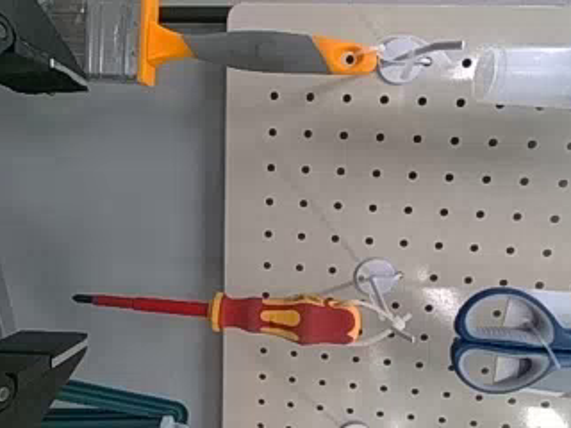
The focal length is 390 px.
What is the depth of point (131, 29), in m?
0.227
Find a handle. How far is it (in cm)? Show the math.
Position in the image: (311, 320)
Edges: (210, 316), (358, 322)
Size in the image = sqrt((358 - 210)^2 + (322 - 316)^2) = 148 px
True size: about 9.6 cm
Depth = focal length * true size / size in the image = 390 * 9.6 / 148 = 25.3 cm
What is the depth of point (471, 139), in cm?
30.0
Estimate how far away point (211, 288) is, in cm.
39.0
